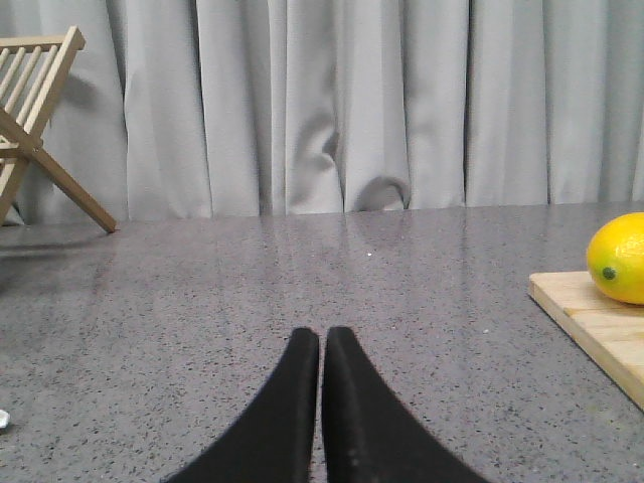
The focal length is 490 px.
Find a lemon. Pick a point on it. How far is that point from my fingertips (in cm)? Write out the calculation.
Where the fingertips would meet: pixel (320, 362), depth ≈ 11.6 cm
Lemon: pixel (619, 258), depth ≈ 32.9 cm
Forward = object depth − fingertip depth = 32.9 − 11.6 = 21.3 cm
Right of the fingertips ≈ 19.5 cm
Down from the fingertips ≈ -0.9 cm
Total distance = √(forward² + right² + down²) = √(21.3² + 19.5² + (-0.9)²) = 28.9 cm
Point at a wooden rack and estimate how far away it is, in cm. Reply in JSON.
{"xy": [35, 112], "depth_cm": 55.3}
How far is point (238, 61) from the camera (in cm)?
69.6
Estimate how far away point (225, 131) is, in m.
0.714
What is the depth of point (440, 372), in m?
0.311
